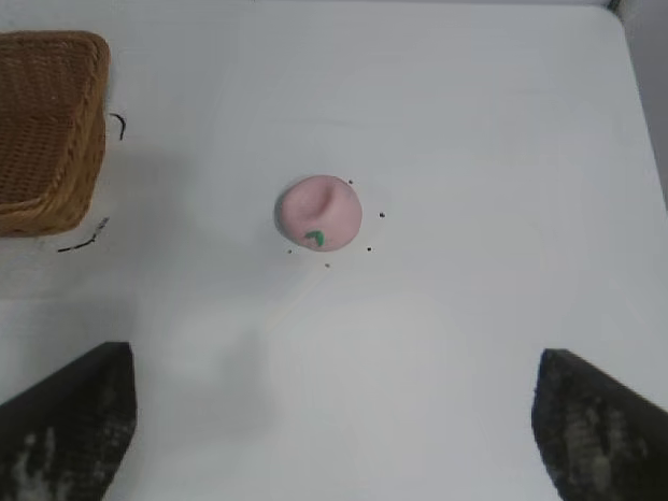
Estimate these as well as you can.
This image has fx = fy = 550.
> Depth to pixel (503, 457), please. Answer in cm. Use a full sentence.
Looking through the camera, pixel (503, 457) is about 38.3 centimeters away.
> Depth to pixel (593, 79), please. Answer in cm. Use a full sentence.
Looking through the camera, pixel (593, 79) is about 52.9 centimeters away.
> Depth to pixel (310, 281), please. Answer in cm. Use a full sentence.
Looking through the camera, pixel (310, 281) is about 44.3 centimeters away.
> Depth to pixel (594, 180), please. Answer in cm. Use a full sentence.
Looking through the camera, pixel (594, 180) is about 47.8 centimeters away.
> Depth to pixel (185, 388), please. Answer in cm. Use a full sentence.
Looking through the camera, pixel (185, 388) is about 40.9 centimeters away.
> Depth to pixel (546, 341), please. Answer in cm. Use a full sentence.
Looking through the camera, pixel (546, 341) is about 41.7 centimeters away.
